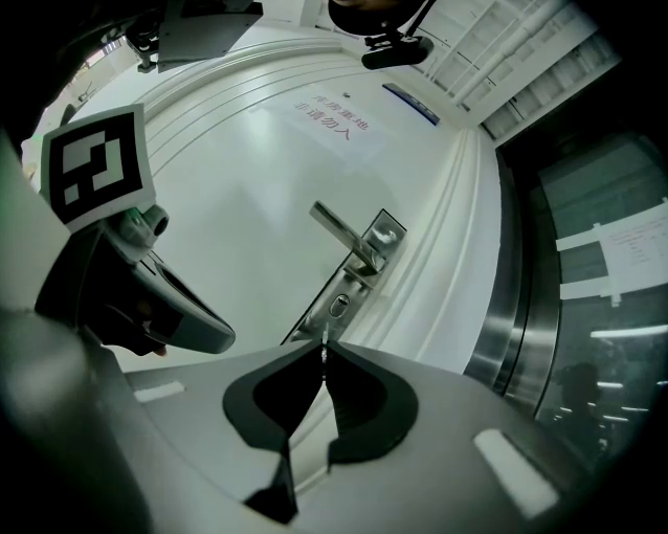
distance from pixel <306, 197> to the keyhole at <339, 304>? roughly 19.7 centimeters
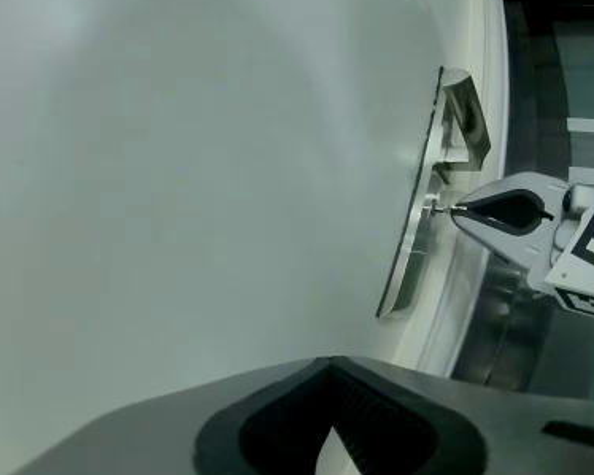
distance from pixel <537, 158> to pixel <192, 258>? roughly 81.7 centimeters
